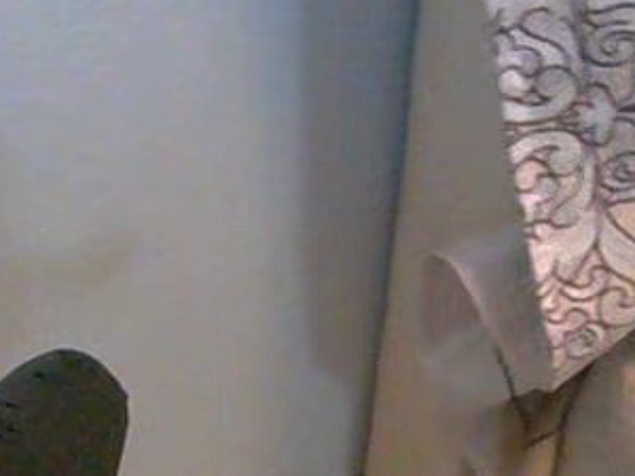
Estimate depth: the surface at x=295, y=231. about 57.3 cm
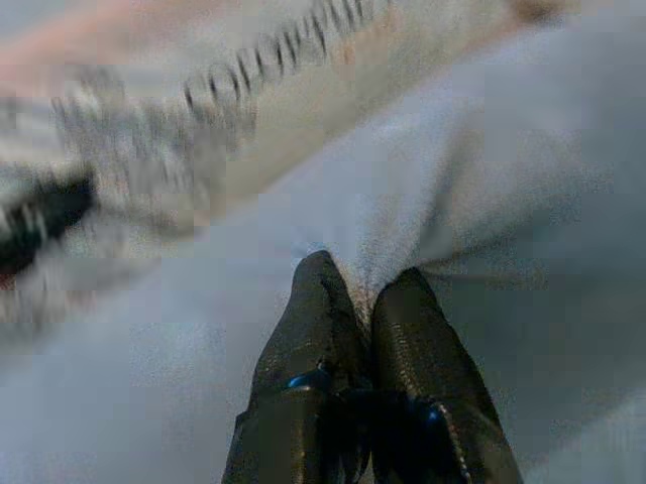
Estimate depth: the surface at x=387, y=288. about 7.3 cm
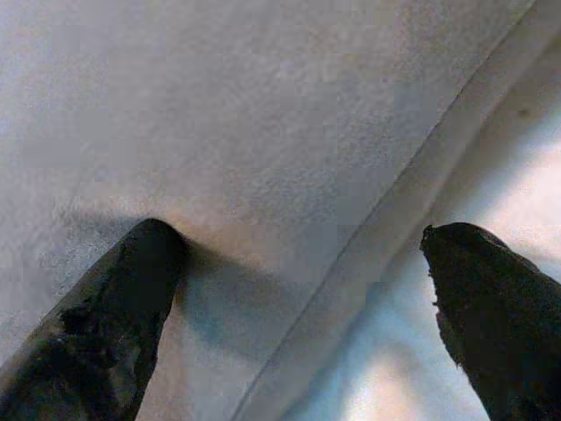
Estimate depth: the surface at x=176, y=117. about 8.4 cm
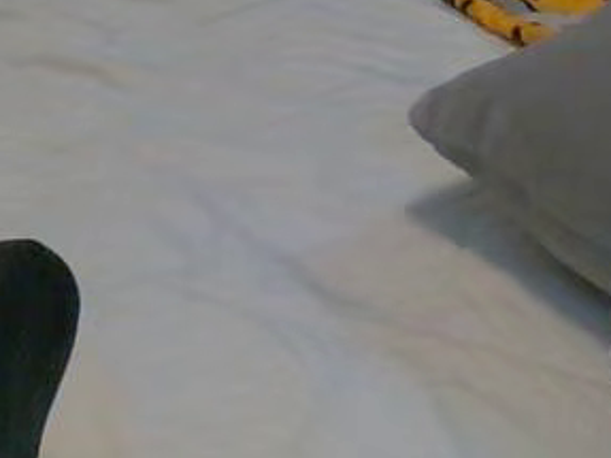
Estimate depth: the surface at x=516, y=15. about 60.6 cm
